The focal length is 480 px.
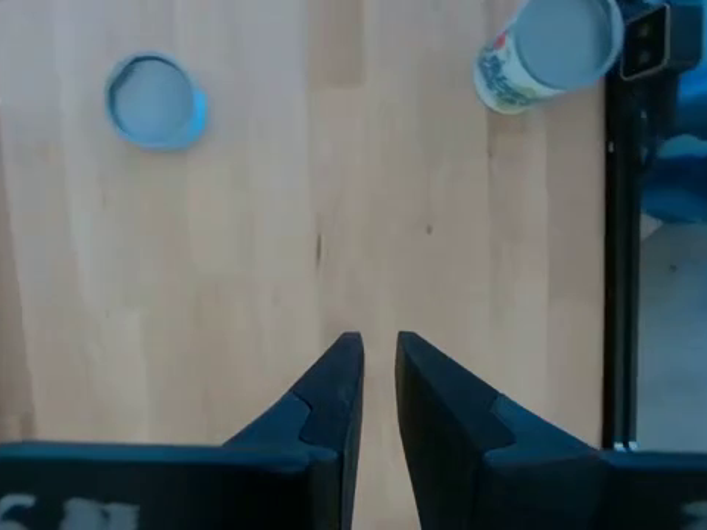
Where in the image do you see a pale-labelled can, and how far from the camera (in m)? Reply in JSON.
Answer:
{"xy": [550, 53], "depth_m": 0.305}

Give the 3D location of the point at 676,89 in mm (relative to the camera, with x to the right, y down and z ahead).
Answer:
(229, -125, 347)

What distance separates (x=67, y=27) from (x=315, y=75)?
0.627ft

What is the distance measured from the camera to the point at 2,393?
0.371 m

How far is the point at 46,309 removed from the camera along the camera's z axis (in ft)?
1.207

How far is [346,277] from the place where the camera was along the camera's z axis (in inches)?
15.21

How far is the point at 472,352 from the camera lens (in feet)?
1.317

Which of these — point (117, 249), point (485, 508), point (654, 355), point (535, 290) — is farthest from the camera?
point (654, 355)

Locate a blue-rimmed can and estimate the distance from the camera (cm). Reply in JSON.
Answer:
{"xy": [156, 102], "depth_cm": 33.6}

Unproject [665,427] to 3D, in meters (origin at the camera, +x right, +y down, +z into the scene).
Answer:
(0.800, 0.419, 1.249)

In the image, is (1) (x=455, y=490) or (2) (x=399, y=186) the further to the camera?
(2) (x=399, y=186)

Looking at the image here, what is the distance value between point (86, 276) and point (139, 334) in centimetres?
6.3

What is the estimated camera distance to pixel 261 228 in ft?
1.236

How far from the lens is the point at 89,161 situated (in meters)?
0.360

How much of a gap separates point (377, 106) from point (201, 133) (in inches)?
5.44

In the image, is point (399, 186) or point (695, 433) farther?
point (695, 433)

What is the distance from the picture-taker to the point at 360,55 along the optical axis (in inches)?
14.57

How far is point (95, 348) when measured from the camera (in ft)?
1.228

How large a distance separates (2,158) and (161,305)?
16.6 centimetres
